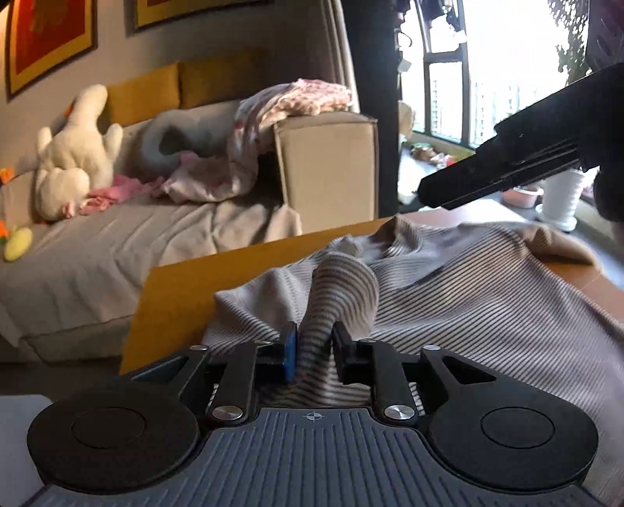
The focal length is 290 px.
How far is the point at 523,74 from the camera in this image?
150.9cm

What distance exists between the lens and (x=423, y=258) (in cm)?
27.9

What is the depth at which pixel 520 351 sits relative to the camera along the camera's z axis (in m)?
0.18

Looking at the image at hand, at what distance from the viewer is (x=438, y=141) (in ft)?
9.21

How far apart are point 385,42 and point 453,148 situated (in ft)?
6.52

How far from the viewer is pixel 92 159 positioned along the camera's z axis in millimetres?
851

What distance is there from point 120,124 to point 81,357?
995mm

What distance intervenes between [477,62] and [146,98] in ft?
8.76

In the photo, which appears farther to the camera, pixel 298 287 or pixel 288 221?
pixel 288 221

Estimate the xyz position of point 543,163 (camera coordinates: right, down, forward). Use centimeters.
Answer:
(10.1, -4.1, 9.2)

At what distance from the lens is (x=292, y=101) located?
2.023ft

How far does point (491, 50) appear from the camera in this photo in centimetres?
168.0

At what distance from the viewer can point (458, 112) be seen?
8.029ft

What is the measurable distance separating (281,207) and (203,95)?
0.84 metres

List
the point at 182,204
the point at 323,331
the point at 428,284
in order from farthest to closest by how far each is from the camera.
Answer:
the point at 182,204 > the point at 428,284 > the point at 323,331

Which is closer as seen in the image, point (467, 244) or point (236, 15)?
point (467, 244)

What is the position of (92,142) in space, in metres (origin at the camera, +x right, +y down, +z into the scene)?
(-0.873, -0.454, 0.840)

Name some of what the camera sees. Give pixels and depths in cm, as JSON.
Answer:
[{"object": "grey neck pillow", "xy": [172, 140], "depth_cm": 98.5}, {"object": "white plush toy", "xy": [74, 156], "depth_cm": 82.5}]
